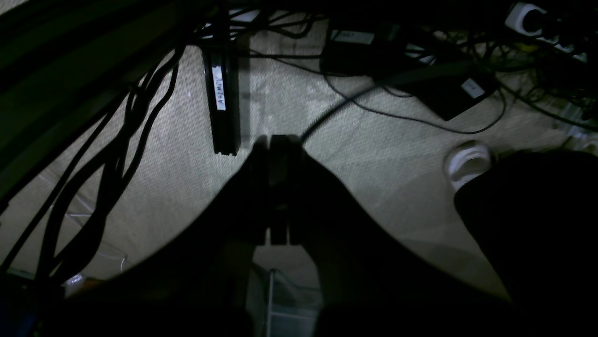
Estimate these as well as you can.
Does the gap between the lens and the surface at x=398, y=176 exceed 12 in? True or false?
true
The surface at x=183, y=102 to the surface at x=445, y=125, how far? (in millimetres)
about 620 mm
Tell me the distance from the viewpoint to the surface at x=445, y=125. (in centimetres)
about 60.8 cm
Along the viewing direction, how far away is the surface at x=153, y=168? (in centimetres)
about 73.5 cm
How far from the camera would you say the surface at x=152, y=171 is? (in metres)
about 0.743 m
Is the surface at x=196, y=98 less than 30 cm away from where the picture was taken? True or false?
false
